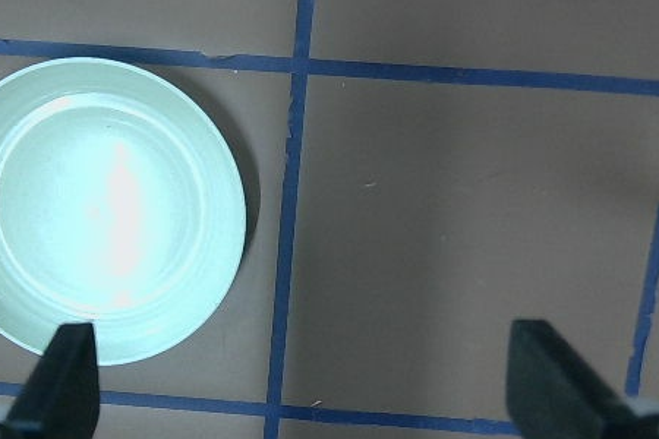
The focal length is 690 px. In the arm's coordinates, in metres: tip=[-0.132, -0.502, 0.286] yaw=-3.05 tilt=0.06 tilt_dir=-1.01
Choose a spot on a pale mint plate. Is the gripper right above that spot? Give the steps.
Pale mint plate: at (88, 193)
Where the gripper would land: (291, 162)
Error right in the image ~ -0.131 m
Error up in the image ~ -0.018 m
Image right, in the arm's axes = (cos(yaw), sin(yaw)) = (cos(-3.05), sin(-3.05)) = (-0.996, -0.091)
Image up, in the arm's axes = (-sin(yaw), cos(yaw)) = (0.091, -0.996)
Move = error right * image right + error up * image up = -0.131 * (-0.996, -0.091) + (-0.018) * (0.091, -0.996) = (0.129, 0.030) m
Goal = tip + move = (-0.132, -0.502) + (0.129, 0.030) = (-0.003, -0.472) m
Distance to move = sqrt(0.129**2 + 0.030**2) = 0.132 m
Lined up (within 0.02 m)? 0.132 >= 0.02, so no
